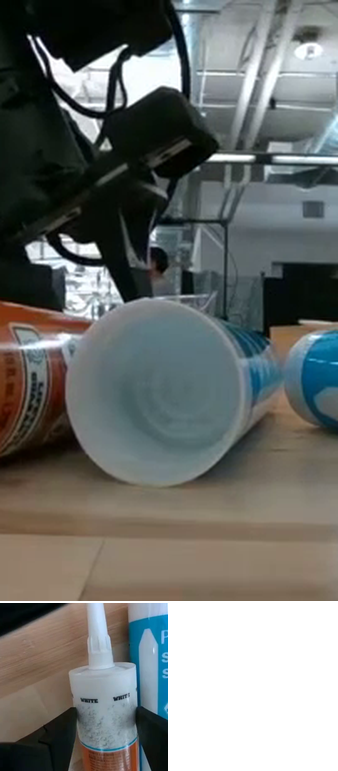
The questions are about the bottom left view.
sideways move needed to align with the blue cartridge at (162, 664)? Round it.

right: 4 cm

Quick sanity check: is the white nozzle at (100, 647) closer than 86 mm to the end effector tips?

yes

